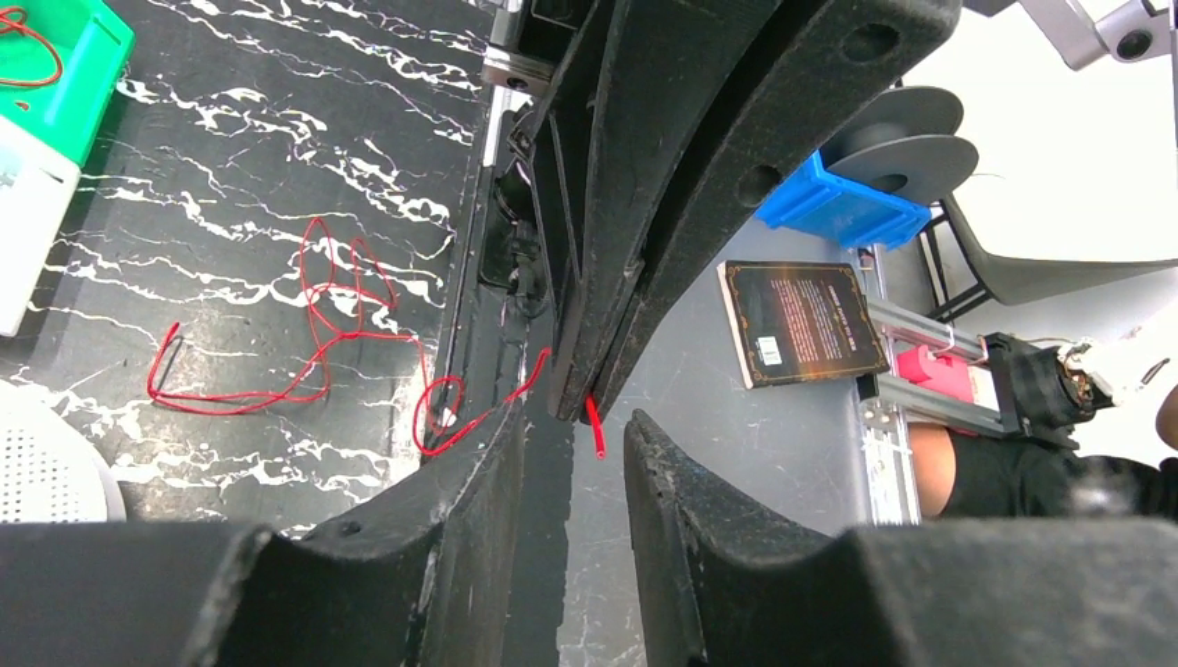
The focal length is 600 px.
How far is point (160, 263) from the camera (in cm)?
42.3
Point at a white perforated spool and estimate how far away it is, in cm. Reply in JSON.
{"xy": [59, 489], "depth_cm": 30.7}
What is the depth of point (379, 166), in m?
0.53
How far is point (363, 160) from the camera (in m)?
0.53
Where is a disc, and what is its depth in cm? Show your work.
Position in the image: (914, 167)
Edge pixels: (827, 169), (973, 169)
Size in pixels = 973 − 827 = 146 px
Real size ≈ 17.5 cm
Distance = focal length × real size ÷ size in pixels = 600 × 17.5 ÷ 146 = 71.9 cm
